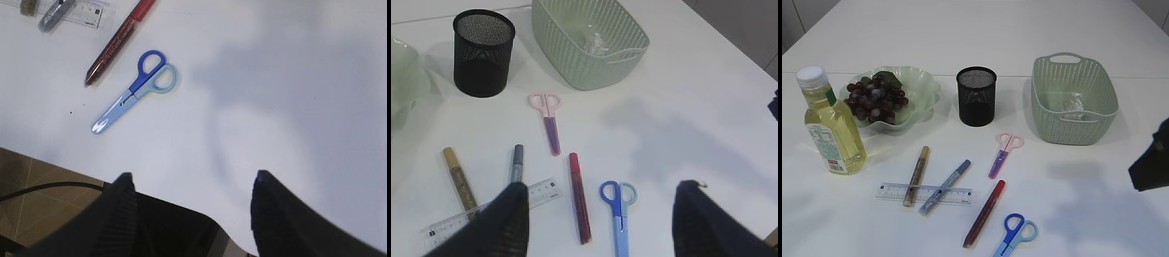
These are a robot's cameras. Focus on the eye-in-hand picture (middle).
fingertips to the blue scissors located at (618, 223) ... 378 mm
